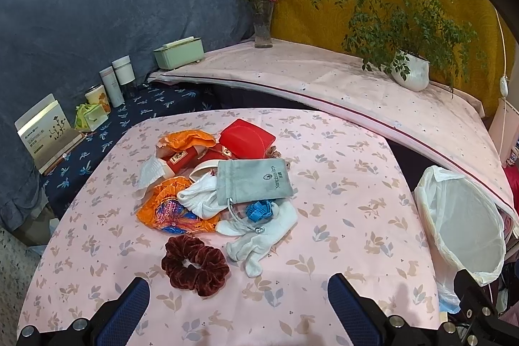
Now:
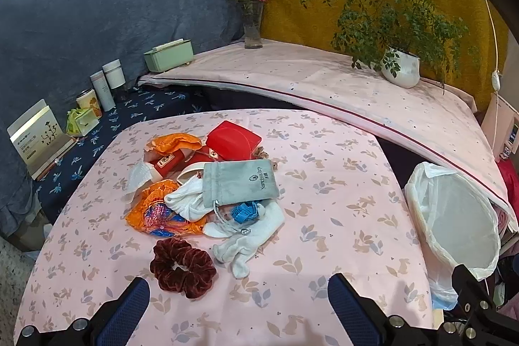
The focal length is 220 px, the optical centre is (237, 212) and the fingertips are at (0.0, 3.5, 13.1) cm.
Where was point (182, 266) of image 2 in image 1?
[195, 263]
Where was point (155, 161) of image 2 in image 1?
[168, 157]
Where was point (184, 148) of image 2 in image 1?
[197, 145]
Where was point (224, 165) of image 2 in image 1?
[238, 163]
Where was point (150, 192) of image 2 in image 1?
[162, 188]
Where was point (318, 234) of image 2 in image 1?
[330, 234]
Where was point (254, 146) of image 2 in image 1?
[268, 145]
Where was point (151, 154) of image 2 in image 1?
[163, 150]
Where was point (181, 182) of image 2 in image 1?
[194, 179]
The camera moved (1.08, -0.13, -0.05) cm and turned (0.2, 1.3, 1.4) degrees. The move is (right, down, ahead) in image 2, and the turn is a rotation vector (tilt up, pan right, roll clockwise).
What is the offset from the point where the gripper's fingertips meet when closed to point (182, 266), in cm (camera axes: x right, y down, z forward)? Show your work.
Match in image 1: (195, 263)
Lens distortion: small
Corrected for the turn = (195, 263) rotated by (-0.2, -1.3, -1.4) degrees = (191, 265)
Disparity in x = 191 - 182 = 9 px, too small to triangulate
Depth ~ 26.1 cm
Right of the camera ~ -6.7 cm
Down from the camera ~ 6.7 cm
Offset = (right, down, depth) - fingertips = (-6.7, 6.7, 26.1) - (0.0, 3.5, 13.1) = (-6.7, 3.2, 13.0) cm
If I closed now, would that point be between the fingertips? no
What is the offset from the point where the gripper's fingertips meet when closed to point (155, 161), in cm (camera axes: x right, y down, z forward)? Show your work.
Match in image 1: (168, 157)
Lens distortion: small
Corrected for the turn = (168, 157) rotated by (-0.2, -1.3, -1.4) degrees = (161, 159)
Disparity in x = 161 - 155 = 6 px, too small to triangulate
Depth ~ 32.4 cm
Right of the camera ~ -12.9 cm
Down from the camera ~ -8.0 cm
Offset = (right, down, depth) - fingertips = (-12.9, -8.0, 32.4) - (0.0, 3.5, 13.1) = (-12.9, -11.5, 19.3) cm
If I closed now, would that point be between the fingertips? no
